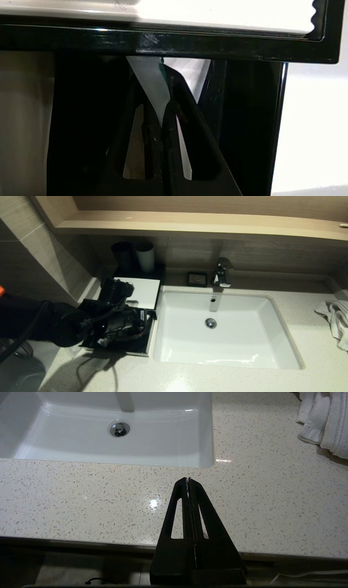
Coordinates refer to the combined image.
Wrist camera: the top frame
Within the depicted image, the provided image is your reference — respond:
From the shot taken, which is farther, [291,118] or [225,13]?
[291,118]

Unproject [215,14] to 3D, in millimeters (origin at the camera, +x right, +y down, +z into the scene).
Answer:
(12, -25, 104)

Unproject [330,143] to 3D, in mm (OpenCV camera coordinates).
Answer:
(161, 48, 370)

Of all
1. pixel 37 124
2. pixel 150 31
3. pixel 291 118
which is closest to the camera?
pixel 150 31

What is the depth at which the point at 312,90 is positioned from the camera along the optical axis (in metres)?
0.36

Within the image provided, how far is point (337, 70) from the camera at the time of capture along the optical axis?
0.37 meters

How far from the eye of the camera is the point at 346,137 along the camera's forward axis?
14.84 inches

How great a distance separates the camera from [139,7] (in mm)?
96

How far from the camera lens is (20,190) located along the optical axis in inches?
4.89

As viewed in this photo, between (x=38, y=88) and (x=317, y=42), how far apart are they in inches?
3.97

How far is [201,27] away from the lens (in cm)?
10.3

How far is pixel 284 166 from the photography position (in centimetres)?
34.8

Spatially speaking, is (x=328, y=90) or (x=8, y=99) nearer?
(x=8, y=99)

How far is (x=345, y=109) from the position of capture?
0.38 meters

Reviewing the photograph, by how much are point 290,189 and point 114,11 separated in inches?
12.09

